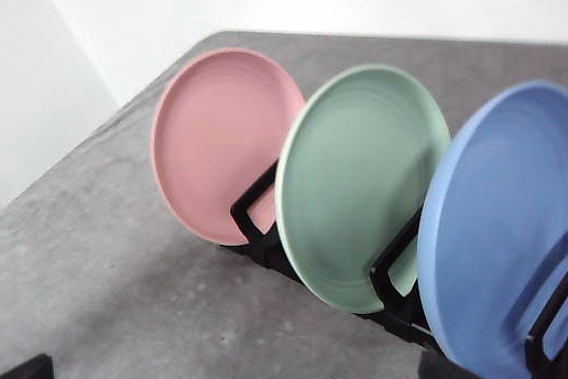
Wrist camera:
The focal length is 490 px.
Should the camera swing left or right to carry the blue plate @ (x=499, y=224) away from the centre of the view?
Left

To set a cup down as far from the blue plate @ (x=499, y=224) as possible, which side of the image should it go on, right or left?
Left

